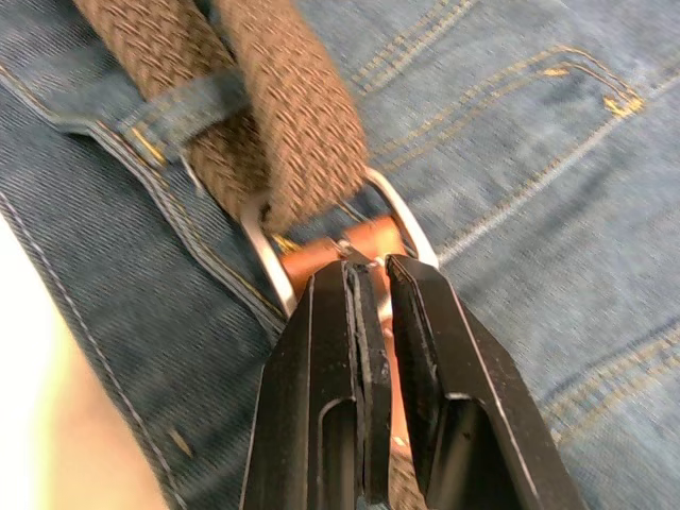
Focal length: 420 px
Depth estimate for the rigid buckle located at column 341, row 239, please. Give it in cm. 10.8
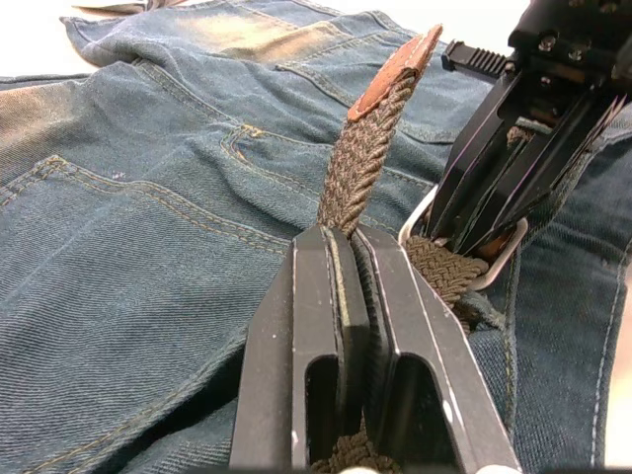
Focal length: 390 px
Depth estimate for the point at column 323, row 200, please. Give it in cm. 11.5
